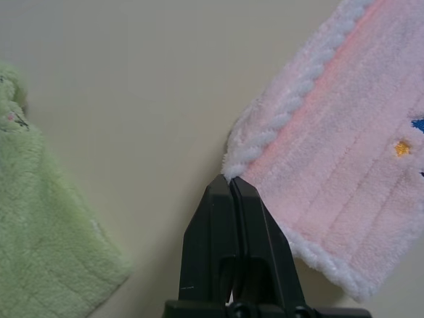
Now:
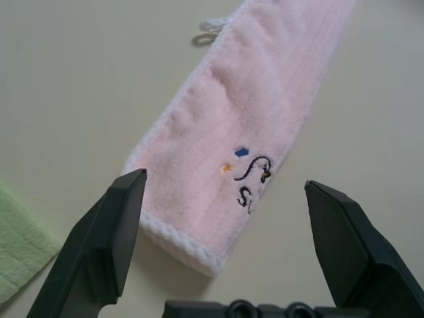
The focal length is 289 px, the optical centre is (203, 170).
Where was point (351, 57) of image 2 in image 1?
out of view
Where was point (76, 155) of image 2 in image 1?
[192, 76]
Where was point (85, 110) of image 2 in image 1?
[210, 25]
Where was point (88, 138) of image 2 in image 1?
[208, 57]
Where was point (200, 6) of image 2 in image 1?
out of view
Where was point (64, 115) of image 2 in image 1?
[186, 31]
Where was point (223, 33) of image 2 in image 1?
out of view
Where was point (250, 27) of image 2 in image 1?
out of view
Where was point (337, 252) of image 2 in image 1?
on the gripper
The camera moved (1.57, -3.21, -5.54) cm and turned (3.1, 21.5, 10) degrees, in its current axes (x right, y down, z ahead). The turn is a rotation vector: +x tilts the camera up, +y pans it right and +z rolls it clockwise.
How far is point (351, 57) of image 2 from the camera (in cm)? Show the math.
Same point in image 1: out of view, so can't triangulate
Depth ≈ 30.0 cm
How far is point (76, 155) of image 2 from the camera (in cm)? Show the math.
Same point in image 1: (192, 76)
Lens distortion: small
Corrected for the turn = (192, 76) rotated by (-3.1, -21.5, -10) degrees = (61, 98)
Parallax in y = 98 − 155 = -57 px
Pixels from centre = 98 − 170 = -72 px
Depth = (focal length × move down − pixels from centre × move ahead) / parallax = (289 × (-3.21) − (-72) × (-5.54)) / (-57) = (-927.69 − 398.88) / (-57) = -1326.57 / (-57) = 23.3 cm
